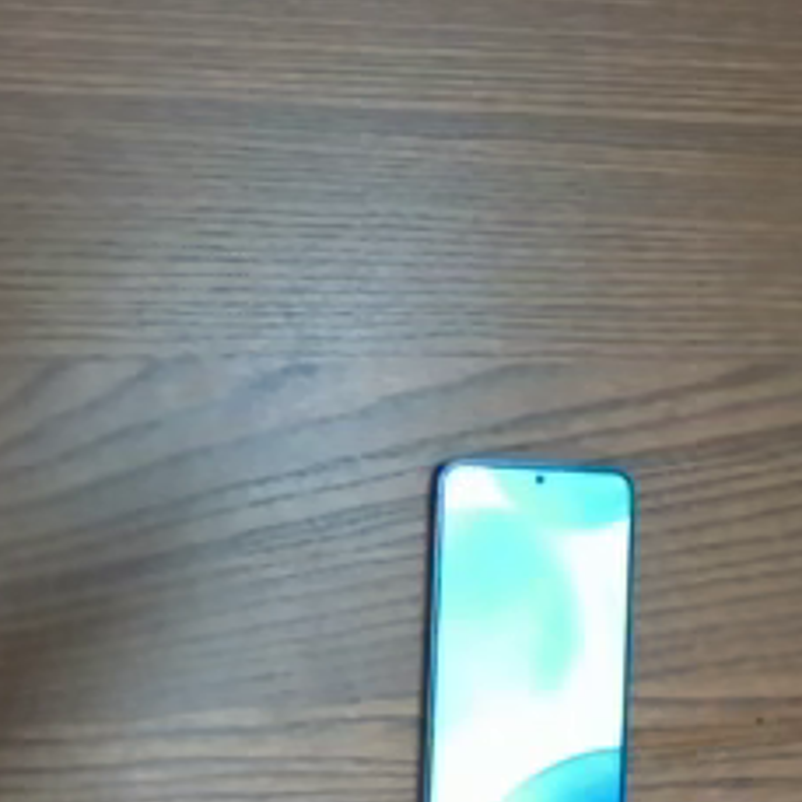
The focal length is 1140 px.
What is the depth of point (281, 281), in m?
0.398
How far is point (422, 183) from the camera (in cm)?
41.2
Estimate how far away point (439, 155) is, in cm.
41.4
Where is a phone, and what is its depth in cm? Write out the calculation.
Pixel: (527, 516)
Endpoints: (430, 684), (626, 691)
Span in the image = sqrt((626 - 430)**2 + (691 - 684)**2) = 196 px
Real span ~ 7.3 cm
Depth = focal length * real span / span in the image = 1140 * 7.3 / 196 = 42.5 cm
